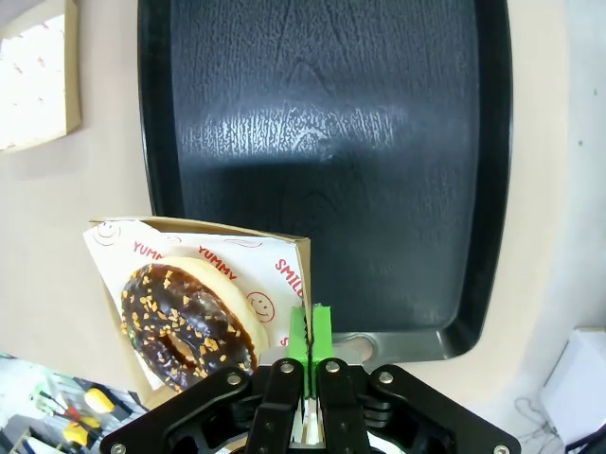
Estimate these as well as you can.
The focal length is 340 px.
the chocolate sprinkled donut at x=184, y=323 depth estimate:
0.138 m
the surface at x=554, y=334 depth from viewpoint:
1.279 m
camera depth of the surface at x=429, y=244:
0.281 m
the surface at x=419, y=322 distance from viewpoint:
0.309 m
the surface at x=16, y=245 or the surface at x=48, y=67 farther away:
the surface at x=16, y=245
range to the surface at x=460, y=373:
0.334 m
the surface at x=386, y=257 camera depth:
0.287 m
